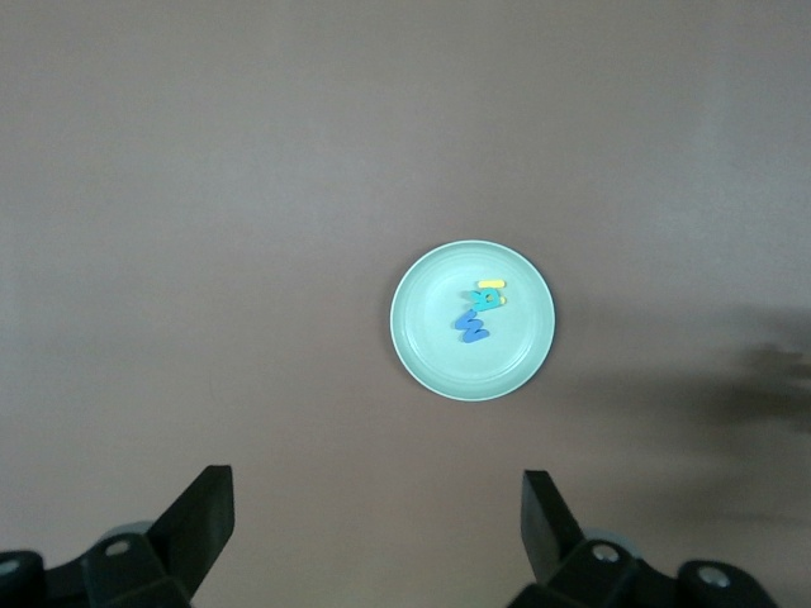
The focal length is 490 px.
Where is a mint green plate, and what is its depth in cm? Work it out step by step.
Pixel: (479, 370)
Opposite edges: (390, 321), (554, 321)
Size in the image = 554 - 390 = 164 px
Actual size ~ 20.0 cm
Distance from the camera = focal length * actual size / size in the image = 490 * 20.0 / 164 = 59.8 cm
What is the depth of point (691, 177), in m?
0.579
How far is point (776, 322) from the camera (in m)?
0.591
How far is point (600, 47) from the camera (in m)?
0.570
